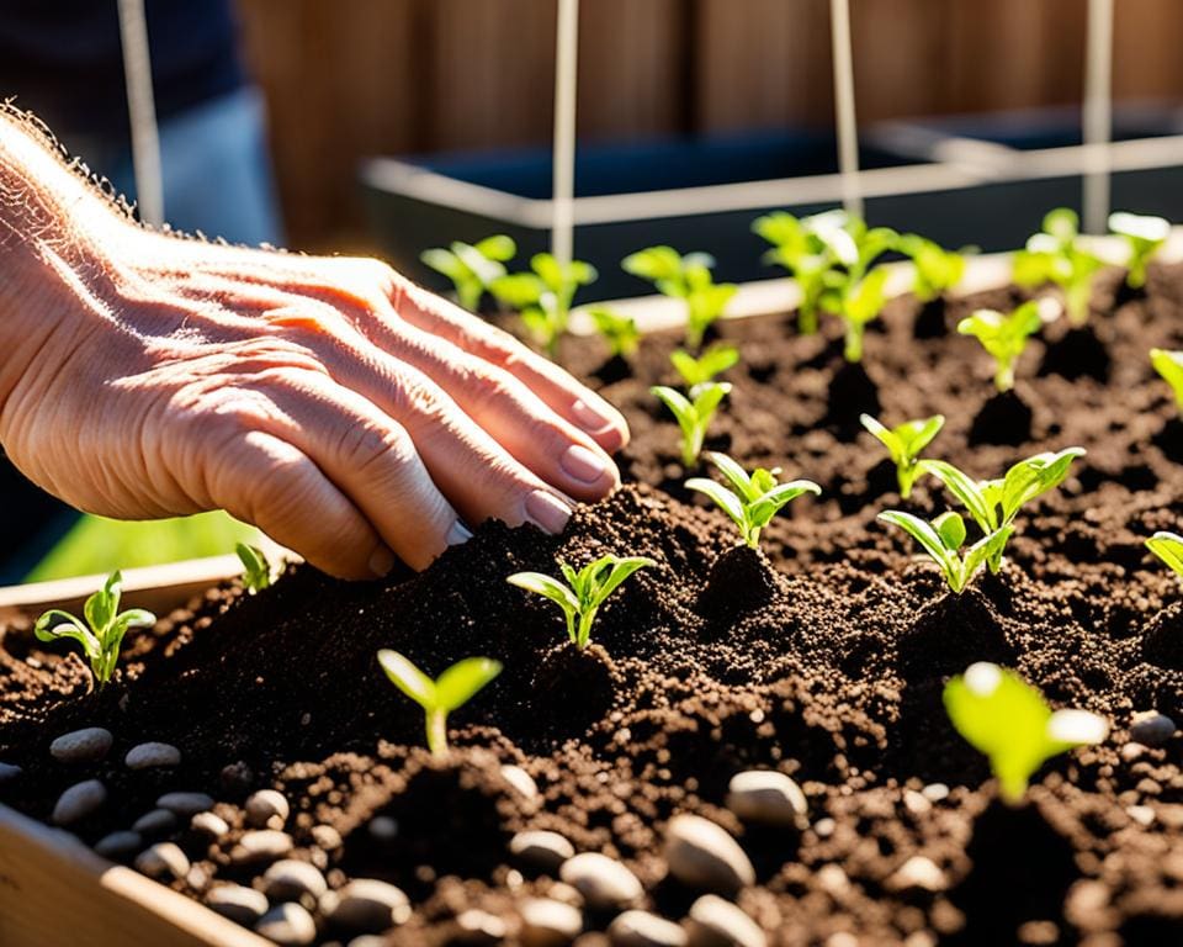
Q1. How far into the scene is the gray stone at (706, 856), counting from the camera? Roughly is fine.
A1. 60 cm, roughly.

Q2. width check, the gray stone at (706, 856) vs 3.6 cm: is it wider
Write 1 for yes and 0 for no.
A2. 0

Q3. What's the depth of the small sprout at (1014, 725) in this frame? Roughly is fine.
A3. Somewhere near 56 cm.

